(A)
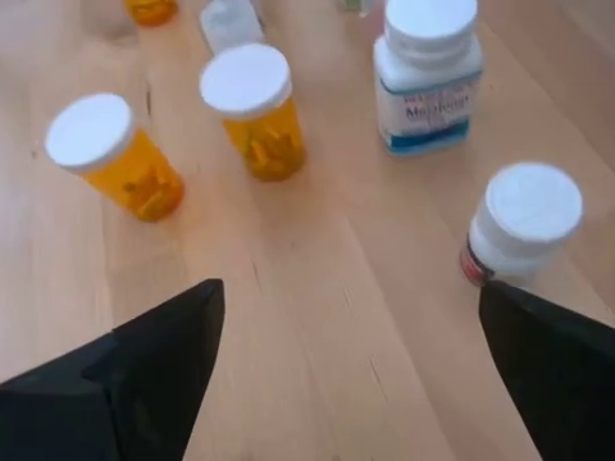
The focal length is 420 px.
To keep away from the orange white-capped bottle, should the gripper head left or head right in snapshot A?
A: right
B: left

A: right

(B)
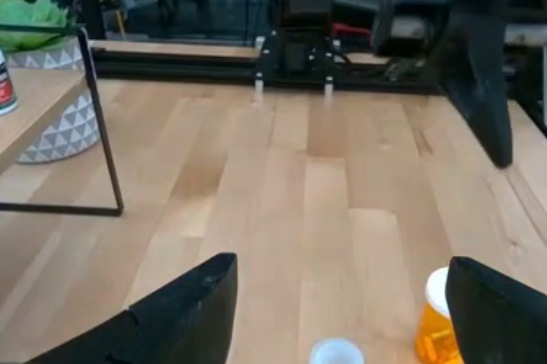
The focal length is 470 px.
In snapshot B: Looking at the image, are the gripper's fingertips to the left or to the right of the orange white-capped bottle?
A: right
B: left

B: left

